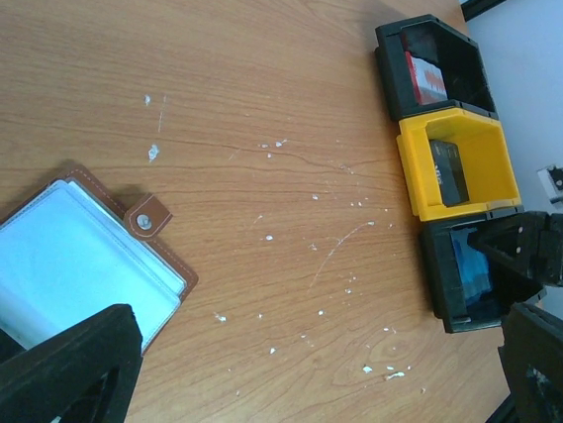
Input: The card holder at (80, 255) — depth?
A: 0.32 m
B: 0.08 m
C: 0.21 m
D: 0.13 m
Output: C: 0.21 m
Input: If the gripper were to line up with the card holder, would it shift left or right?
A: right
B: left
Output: B: left
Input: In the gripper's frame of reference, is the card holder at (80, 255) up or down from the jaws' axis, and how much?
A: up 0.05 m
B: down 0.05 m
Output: B: down 0.05 m
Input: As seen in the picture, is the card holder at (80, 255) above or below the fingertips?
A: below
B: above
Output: B: above
